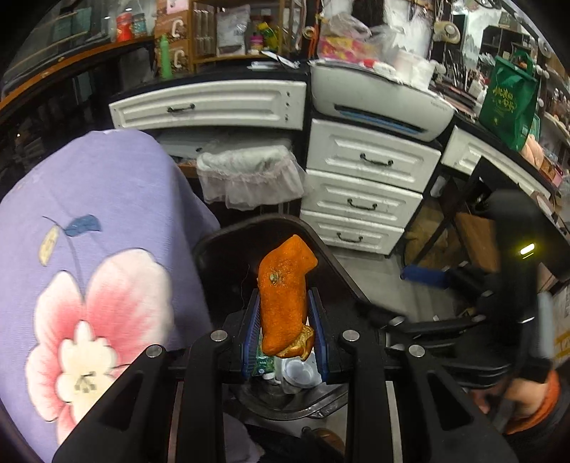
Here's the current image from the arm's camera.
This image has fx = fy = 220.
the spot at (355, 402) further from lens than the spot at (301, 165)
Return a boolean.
false
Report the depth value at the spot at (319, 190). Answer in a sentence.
Relative to the camera, the spot at (319, 190) sits at a depth of 0.732 meters.
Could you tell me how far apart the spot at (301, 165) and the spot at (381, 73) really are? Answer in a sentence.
The segment joining the spot at (301, 165) and the spot at (381, 73) has a length of 0.394 meters.
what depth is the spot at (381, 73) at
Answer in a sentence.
The camera is separated from the spot at (381, 73) by 0.382 meters.
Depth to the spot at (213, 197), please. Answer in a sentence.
The estimated depth of the spot at (213, 197) from the camera is 0.777 meters.
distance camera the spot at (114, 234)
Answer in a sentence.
In this image, the depth of the spot at (114, 234) is roughly 0.124 meters.
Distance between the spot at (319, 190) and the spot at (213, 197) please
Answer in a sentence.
The real-world distance between the spot at (319, 190) and the spot at (213, 197) is approximately 0.385 meters.
